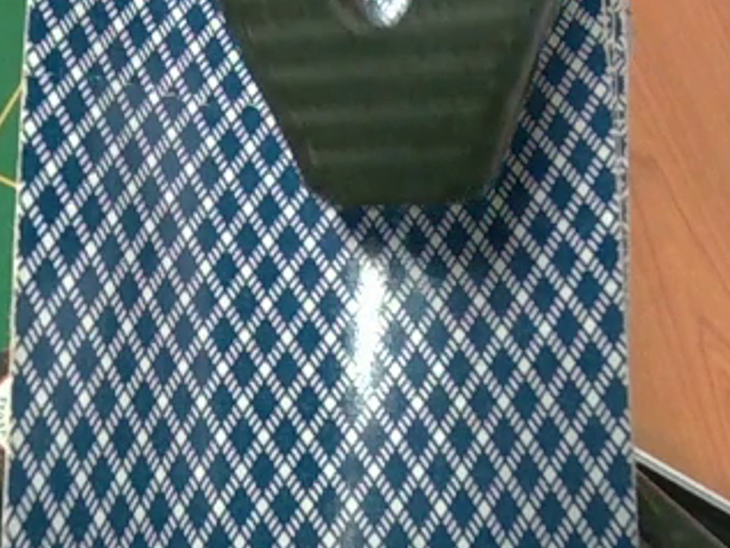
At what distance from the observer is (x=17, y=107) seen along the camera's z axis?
13.13 inches

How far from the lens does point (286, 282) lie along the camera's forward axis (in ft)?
0.261

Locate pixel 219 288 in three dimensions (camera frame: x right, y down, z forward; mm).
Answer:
(-13, 1, 78)

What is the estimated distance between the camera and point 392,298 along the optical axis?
80mm

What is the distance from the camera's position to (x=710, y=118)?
50.7 cm

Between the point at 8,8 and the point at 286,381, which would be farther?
the point at 8,8

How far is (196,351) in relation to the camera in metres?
0.077

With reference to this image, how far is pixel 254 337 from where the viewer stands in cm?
7.8

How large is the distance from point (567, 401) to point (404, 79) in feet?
0.101

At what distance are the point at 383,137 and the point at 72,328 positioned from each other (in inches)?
1.17

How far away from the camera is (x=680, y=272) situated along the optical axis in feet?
1.494

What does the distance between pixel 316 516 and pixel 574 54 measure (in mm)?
48

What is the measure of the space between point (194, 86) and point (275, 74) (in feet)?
0.038

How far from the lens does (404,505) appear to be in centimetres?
7.8

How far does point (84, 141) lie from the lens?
0.077 meters

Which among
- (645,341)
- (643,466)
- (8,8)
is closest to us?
(8,8)

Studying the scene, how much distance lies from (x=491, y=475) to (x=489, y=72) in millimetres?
34

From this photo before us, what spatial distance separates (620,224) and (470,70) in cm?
2.3

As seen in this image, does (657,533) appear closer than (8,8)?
Yes

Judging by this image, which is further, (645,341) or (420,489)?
(645,341)

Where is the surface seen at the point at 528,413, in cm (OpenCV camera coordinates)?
(1.4, 1.2, 7.8)

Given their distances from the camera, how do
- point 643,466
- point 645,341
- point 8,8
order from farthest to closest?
point 645,341
point 643,466
point 8,8

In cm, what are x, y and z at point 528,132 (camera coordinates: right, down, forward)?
(1.5, -1.3, 8.4)
